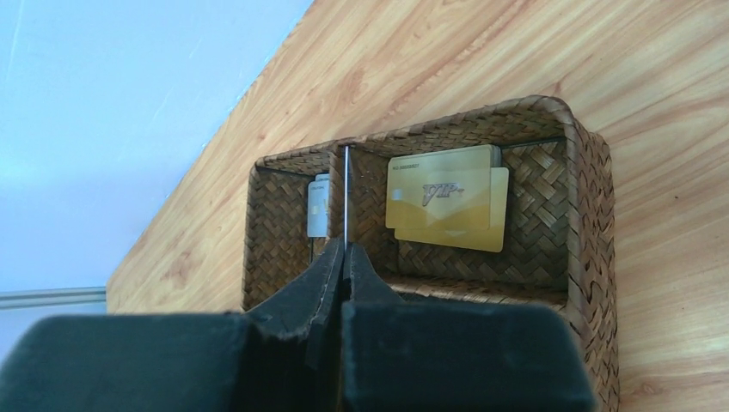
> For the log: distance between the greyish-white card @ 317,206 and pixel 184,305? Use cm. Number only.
35.5
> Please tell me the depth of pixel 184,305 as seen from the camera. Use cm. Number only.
57.4
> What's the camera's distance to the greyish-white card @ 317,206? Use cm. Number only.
35.8
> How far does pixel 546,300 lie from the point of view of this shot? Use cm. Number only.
16.8
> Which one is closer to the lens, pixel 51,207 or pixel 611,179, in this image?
pixel 611,179
